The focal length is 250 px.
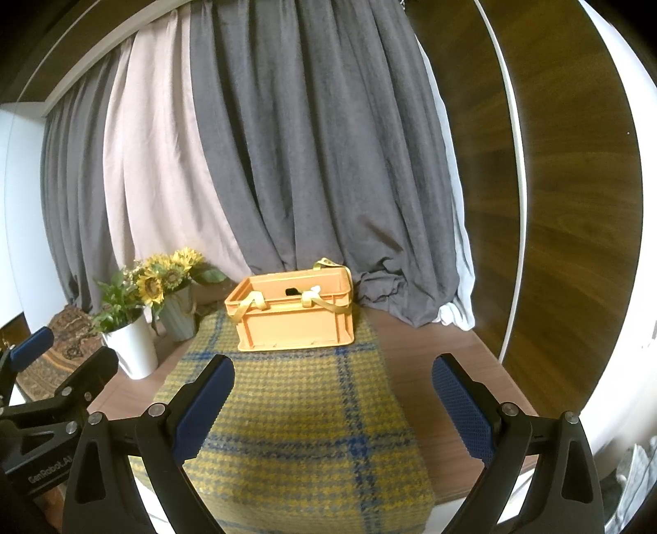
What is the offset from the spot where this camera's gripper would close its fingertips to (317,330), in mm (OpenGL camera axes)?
(-33, -74, -447)

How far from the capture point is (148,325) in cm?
53.0

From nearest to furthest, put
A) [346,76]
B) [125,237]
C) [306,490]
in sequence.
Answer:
[306,490], [346,76], [125,237]

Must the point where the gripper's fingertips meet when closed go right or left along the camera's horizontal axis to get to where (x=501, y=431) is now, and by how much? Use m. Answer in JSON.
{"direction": "right", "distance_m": 0.052}

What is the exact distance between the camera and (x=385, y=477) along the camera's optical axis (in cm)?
26.3

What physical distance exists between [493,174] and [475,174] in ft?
0.231

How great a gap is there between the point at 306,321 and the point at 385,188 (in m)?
0.371

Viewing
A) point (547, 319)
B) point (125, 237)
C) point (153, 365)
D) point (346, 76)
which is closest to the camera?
point (547, 319)

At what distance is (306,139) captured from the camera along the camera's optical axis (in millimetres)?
581

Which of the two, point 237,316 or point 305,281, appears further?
point 305,281

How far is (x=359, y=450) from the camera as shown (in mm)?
315

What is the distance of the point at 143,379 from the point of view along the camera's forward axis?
486mm

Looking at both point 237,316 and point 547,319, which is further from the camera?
point 237,316

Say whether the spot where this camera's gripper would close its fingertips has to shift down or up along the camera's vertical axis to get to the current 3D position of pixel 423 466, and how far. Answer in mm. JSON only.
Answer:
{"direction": "down", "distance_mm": 219}

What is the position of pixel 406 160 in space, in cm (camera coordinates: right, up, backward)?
(16.6, 27.0, -49.7)

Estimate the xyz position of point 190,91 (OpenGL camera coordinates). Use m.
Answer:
(-0.468, 0.634, -0.561)

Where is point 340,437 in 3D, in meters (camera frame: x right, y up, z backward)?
(0.013, -0.241, -0.342)

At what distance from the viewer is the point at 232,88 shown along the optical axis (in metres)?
0.528

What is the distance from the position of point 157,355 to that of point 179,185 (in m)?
0.519

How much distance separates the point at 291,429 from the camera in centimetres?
36.3

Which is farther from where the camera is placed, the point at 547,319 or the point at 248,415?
the point at 248,415

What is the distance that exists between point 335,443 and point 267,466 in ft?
0.362

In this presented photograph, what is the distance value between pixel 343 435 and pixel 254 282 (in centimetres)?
49.1

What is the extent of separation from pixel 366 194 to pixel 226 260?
0.488 meters

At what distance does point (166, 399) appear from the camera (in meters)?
0.419

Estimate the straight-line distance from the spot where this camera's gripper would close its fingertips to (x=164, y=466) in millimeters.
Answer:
99

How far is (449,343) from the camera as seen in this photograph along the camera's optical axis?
1.786 feet
